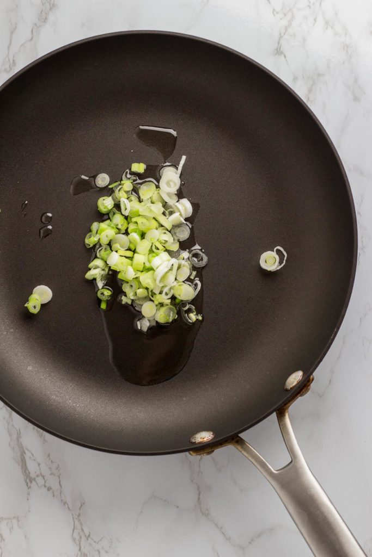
<question>What's the camera depth reading for the chopped green onion near (x=146, y=247)?</question>
<answer>approx. 19.6 inches</answer>
